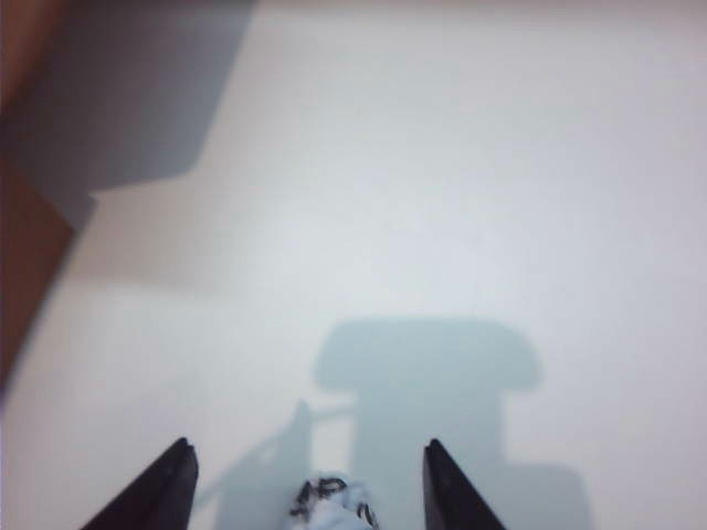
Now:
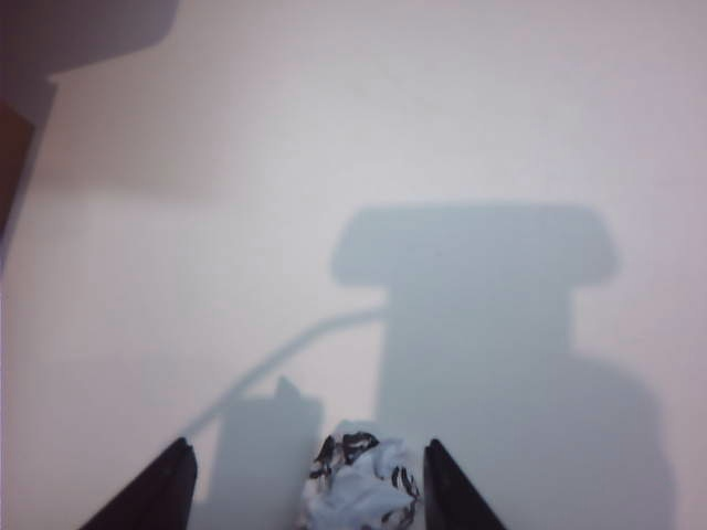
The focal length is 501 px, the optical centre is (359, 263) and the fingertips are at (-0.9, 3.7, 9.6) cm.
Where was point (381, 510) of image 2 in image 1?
out of view
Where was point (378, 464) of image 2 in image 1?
[346, 500]
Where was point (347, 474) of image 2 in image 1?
[323, 505]
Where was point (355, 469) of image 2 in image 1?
[329, 502]
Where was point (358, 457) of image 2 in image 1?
[330, 496]
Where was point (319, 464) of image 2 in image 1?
[298, 504]
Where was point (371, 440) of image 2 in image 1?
[341, 484]
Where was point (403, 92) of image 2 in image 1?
[377, 222]
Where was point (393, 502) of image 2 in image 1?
[358, 529]
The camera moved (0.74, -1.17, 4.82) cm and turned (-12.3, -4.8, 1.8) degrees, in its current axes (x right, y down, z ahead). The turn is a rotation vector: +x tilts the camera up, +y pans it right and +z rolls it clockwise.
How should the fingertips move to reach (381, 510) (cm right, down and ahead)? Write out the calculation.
In image 1: out of view, so can't triangulate
Estimated depth ≈ 12.4 cm
Right of the camera = (x − centre x) × depth ÷ focal length = (381 − 359) × 12.4 ÷ 501 = 0.5 cm
Down from the camera = (y − centre y) × depth ÷ focal length = (510 − 263) × 12.4 ÷ 501 = 6.1 cm
From the fingertips = (right, down, depth) − fingertips = (0.5, 6.1, 12.4) − (-0.9, 3.7, 9.6) = (1.4, 2.4, 2.8) cm
Between the fingers? no
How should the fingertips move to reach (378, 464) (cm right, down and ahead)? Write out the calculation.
In image 1: (346, 500)
Lens distortion: small
With the camera's turn undone = (346, 500) rotated by (12.3, 4.8, -1.8) degrees = (393, 379)
Disparity in y = 379 − 464 = -85 px
Pixels from centre = 379 − 263 = 116 px
Depth = (focal length × move down − pixels from centre × move ahead) ÷ disparity = (501 × (-1.17) − 116 × 4.82) ÷ (-85) = (-586.17 − 559.12) ÷ (-85) = -1145.29 ÷ (-85) = 13.5 cm
Right of the camera = (x − centre x) × depth ÷ focal length = (378 − 359) × 13.5 ÷ 501 = 0.5 cm
Down from the camera = (y − centre y) × depth ÷ focal length = (464 − 263) × 13.5 ÷ 501 = 5.4 cm
From the fingertips = (right, down, depth) − fingertips = (0.5, 5.4, 13.5) − (-0.9, 3.7, 9.6) = (1.4, 1.7, 3.9) cm
Between the fingers? no
